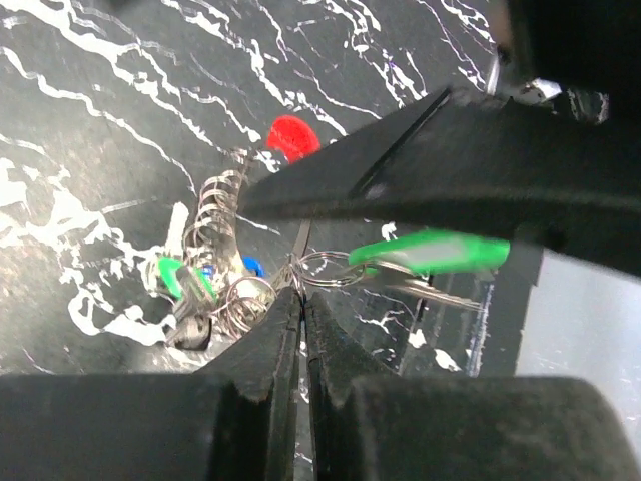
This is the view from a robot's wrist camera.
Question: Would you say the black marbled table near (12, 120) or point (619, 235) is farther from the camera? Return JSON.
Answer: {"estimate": "black marbled table near (12, 120)"}

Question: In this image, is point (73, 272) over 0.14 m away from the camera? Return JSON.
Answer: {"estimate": true}

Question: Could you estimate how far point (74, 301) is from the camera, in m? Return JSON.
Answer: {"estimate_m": 0.21}

